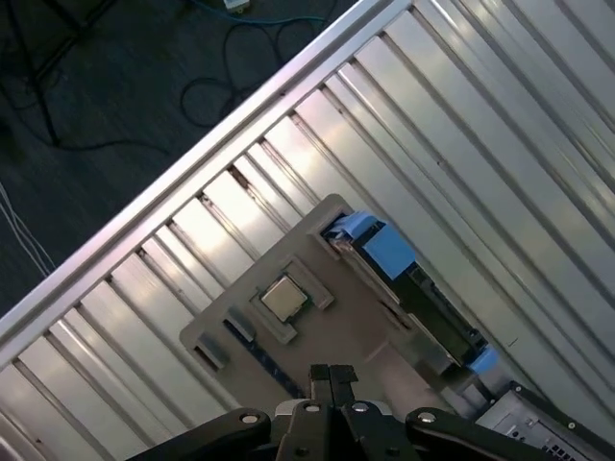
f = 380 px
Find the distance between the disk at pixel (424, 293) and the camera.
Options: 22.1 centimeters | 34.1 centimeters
22.1 centimeters
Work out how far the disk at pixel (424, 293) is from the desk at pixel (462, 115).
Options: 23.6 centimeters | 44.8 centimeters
23.6 centimeters
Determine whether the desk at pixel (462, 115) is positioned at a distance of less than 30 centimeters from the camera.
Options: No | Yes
No
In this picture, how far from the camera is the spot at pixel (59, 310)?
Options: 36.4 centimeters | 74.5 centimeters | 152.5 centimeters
36.4 centimeters
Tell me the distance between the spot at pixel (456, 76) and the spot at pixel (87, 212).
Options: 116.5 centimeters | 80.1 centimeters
116.5 centimeters
